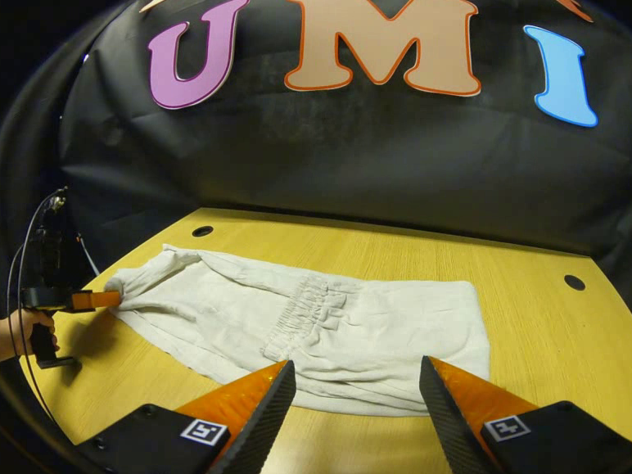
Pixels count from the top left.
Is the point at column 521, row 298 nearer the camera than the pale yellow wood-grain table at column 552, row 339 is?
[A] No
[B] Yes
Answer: A
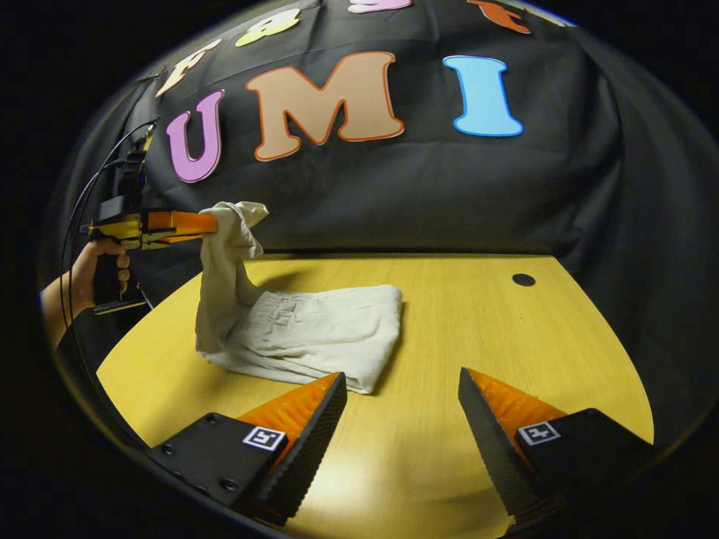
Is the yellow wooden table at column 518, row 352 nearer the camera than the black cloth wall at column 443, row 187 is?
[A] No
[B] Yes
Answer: B
